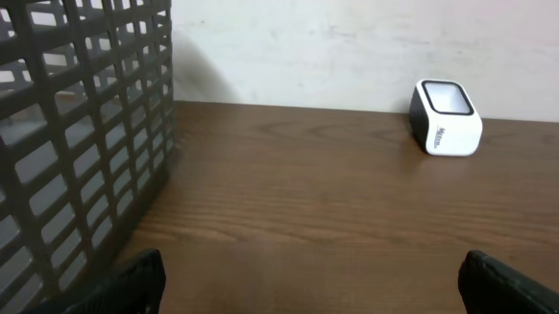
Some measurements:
1. If the end effector should aim straight at the grey basket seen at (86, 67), what in-plane move is needed?
A. left: 6 inches; down: 1 inch
B. right: 6 inches; down: 1 inch
C. left: 6 inches; up: 1 inch
D. right: 6 inches; up: 1 inch
C
2. How deep is the grey basket relative to the fingertips, in the gripper's pointing direction?
A. 3 inches
B. 7 inches
C. 5 inches
D. 4 inches
C
